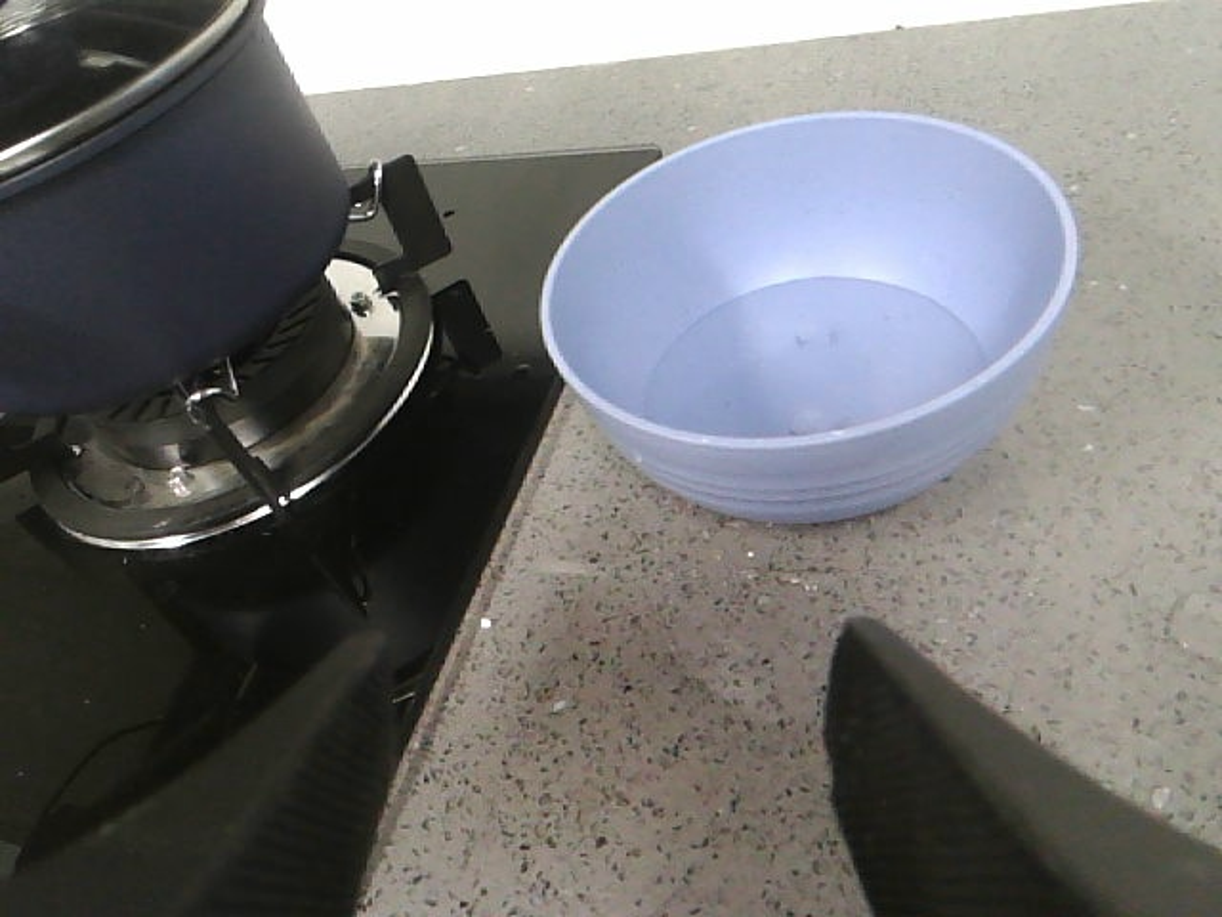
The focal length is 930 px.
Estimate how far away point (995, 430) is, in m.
0.240
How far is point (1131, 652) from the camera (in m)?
0.239
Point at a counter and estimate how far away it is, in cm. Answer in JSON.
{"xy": [764, 631], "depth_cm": 26.8}
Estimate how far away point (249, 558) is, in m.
0.333
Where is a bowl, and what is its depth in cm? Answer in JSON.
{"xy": [812, 318], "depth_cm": 33.0}
